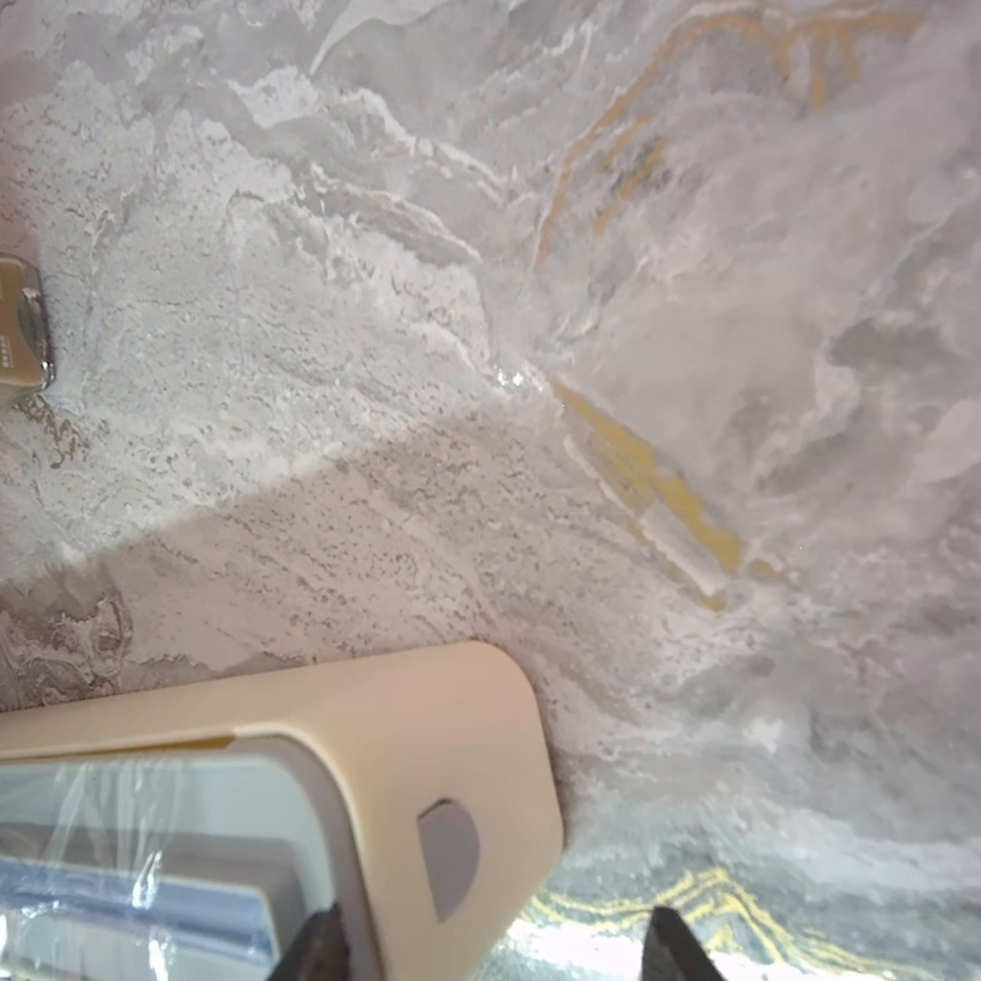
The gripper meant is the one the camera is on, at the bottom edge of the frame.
Operator: In end-effector terms, how much left/right and up/down until the tool tip points at the plastic wrap near (10,963)? Reply in plain English.
Robot: 119 mm left and 70 mm down, roughly.
Operator: From the camera, how far is the plastic wrap near (10,963)? Reply in plain English.
Robot: The camera is 168 mm from the plastic wrap near (10,963).
